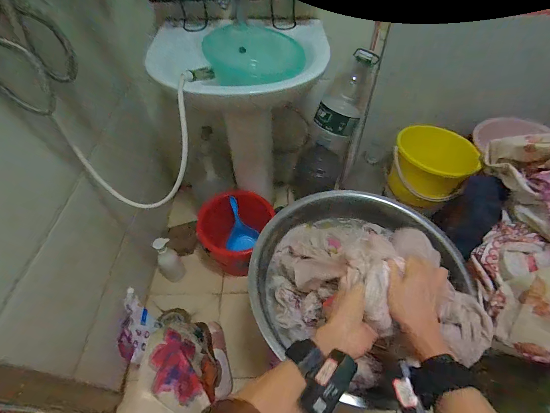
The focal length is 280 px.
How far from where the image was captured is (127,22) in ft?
3.090

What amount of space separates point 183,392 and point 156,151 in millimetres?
869

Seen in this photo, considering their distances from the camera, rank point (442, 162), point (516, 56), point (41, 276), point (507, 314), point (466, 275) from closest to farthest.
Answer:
point (507, 314) → point (466, 275) → point (41, 276) → point (442, 162) → point (516, 56)

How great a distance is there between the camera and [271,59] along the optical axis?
85.3 cm

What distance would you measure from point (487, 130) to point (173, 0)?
3.987 ft

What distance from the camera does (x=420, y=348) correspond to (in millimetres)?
351

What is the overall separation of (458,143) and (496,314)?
2.347 ft

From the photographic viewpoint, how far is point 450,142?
41.38 inches

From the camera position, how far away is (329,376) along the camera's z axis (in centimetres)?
30.0

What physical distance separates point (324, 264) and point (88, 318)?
0.756 m

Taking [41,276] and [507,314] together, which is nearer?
[507,314]

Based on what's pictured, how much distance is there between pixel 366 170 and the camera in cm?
136.6

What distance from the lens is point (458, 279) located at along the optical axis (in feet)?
1.961

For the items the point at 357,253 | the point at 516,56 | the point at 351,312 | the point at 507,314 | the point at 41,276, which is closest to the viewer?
the point at 351,312

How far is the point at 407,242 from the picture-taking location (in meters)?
0.487

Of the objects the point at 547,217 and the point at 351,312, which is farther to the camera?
the point at 547,217

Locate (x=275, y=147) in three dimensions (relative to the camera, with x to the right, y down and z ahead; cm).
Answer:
(0.5, -26.8, 127.5)

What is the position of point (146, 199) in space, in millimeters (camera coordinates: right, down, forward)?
(-524, -29, 1146)

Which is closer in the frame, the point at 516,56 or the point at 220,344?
the point at 220,344

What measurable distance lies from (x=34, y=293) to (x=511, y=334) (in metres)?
1.010

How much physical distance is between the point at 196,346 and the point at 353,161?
41.99 inches

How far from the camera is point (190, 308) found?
1.145 metres

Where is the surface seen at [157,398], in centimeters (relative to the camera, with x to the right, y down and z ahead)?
(-20.8, 34.1, 49.9)
